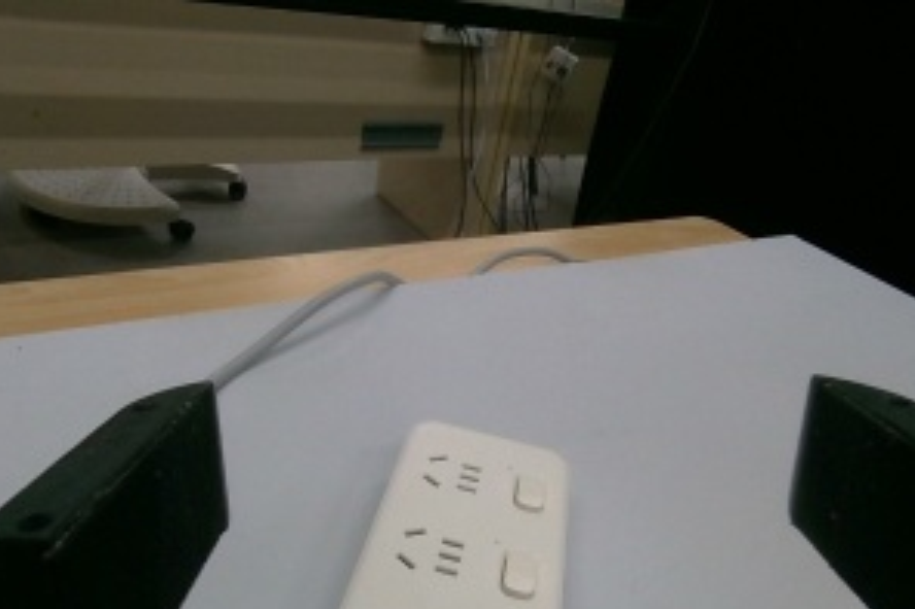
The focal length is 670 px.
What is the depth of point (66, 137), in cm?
124.7
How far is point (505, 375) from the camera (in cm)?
38.8
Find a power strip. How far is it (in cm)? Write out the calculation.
Location: (443, 598)
Edge pixels: (351, 580), (561, 593)
Size in the image = √((561 - 351)² + (593 - 580)²) = 210 px
Actual size ≈ 7.2 cm
Distance = focal length · actual size / size in the image = 670 · 7.2 / 210 = 23.0 cm
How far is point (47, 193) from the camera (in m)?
1.640
